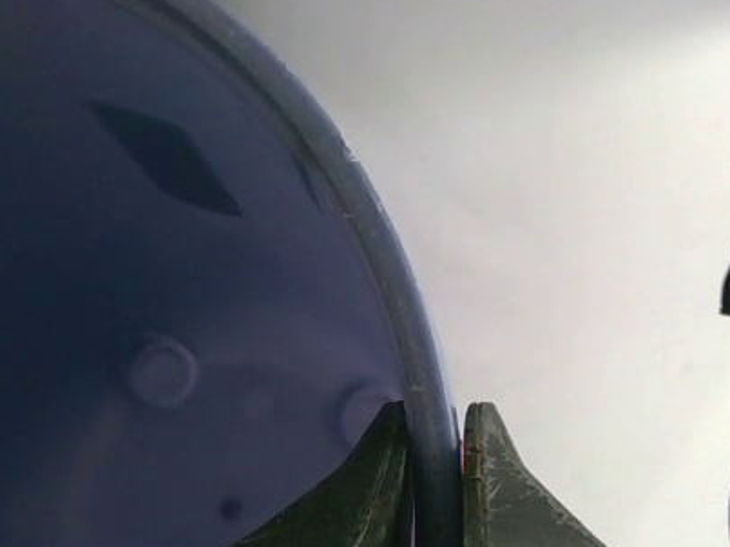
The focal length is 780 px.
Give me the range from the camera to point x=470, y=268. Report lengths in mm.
725
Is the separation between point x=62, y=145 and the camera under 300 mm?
yes
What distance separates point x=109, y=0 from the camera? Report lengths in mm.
139
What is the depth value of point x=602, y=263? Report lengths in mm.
759
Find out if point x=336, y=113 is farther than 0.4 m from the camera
yes
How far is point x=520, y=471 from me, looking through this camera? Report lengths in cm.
10
